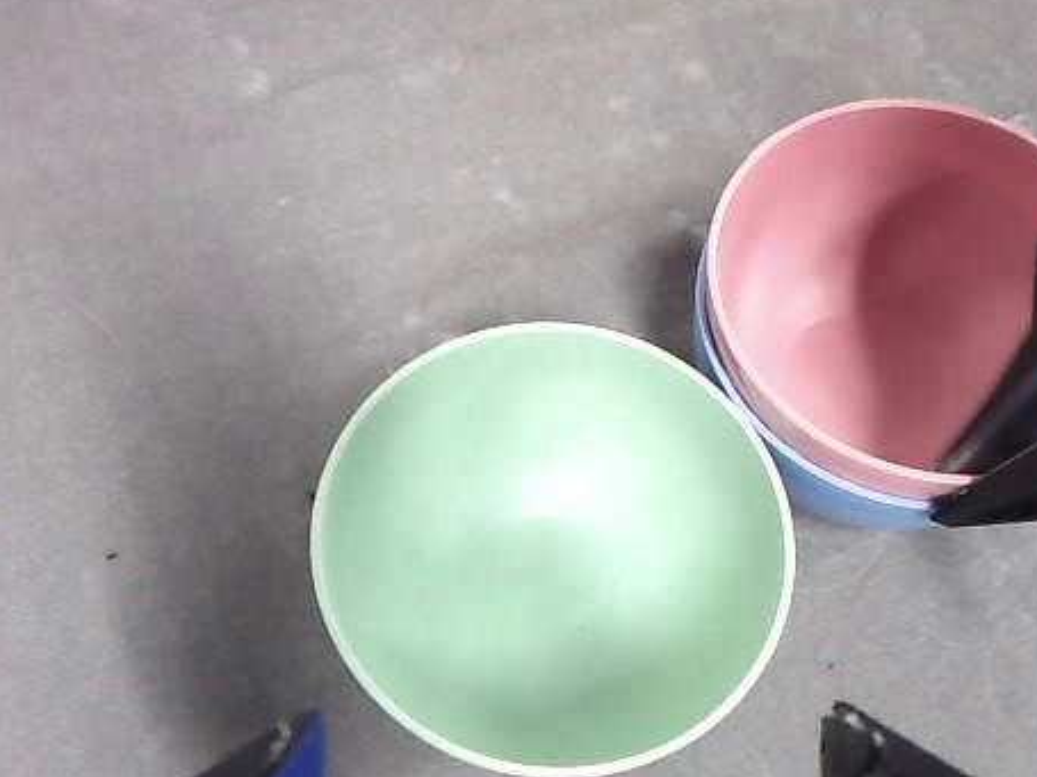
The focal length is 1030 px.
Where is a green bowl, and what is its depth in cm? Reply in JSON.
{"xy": [554, 563], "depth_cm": 39.2}
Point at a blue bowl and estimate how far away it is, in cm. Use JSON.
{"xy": [835, 497], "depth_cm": 35.2}
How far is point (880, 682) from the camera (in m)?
0.392
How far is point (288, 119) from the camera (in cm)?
46.6
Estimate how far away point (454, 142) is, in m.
0.469
